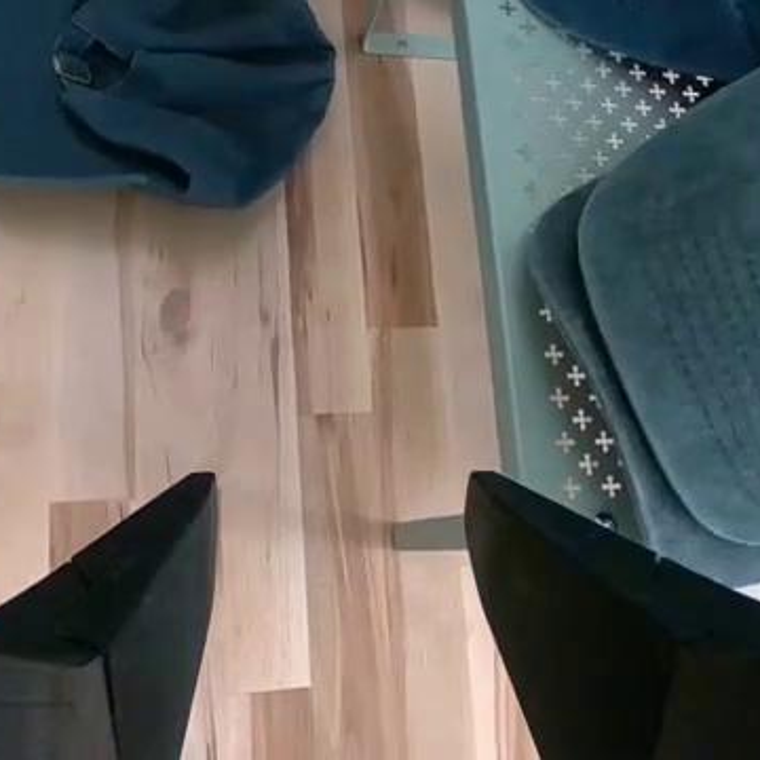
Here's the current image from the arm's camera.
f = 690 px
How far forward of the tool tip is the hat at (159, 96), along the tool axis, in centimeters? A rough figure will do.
That'd be 32 centimeters.
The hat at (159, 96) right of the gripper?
No.
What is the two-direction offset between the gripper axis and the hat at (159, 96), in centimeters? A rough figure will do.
You'd move 8 centimeters left and 7 centimeters up.
